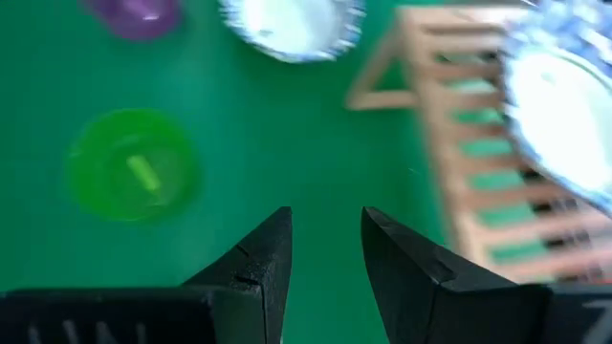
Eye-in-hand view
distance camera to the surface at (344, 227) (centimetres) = 37.8
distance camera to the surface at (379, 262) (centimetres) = 8.7
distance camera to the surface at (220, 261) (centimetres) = 6.8
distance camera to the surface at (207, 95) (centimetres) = 38.8
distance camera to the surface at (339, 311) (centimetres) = 35.2
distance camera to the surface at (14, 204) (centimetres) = 31.9
